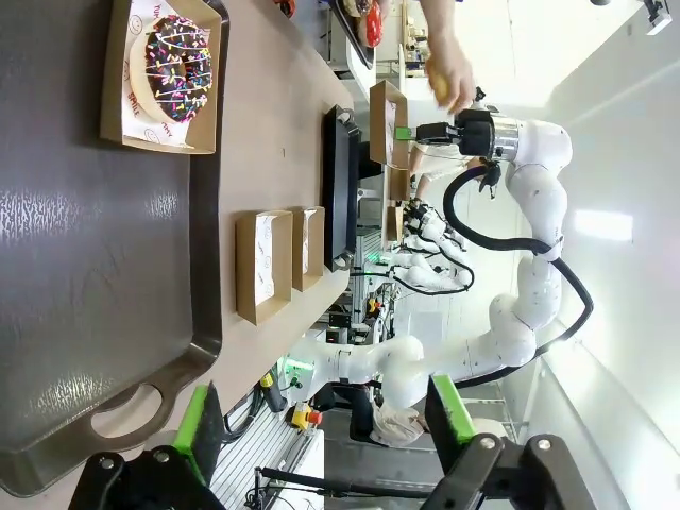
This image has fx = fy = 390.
1. Tell me the distance between the camera and the sprinkled donut @ (177, 69). Roughly is fine. Use a full sentence.
From the lens, the sprinkled donut @ (177, 69) is about 26 centimetres away.
2. Tell me the distance between the camera and the spot at pixel (429, 322). Roughly is fine. Use a full sentence.
From the lens, the spot at pixel (429, 322) is about 281 centimetres away.
3. Tell me the distance between the camera and the spot at pixel (635, 418). Roughly is fine. Use a full sentence.
From the lens, the spot at pixel (635, 418) is about 177 centimetres away.
4. Tell me the distance between the camera and the spot at pixel (583, 40). Roughly is fine. Use a full sentence.
From the lens, the spot at pixel (583, 40) is about 288 centimetres away.
5. Tell me the distance between the camera and the spot at pixel (659, 207). Roughly is fine. Use a full sentence.
From the lens, the spot at pixel (659, 207) is about 179 centimetres away.
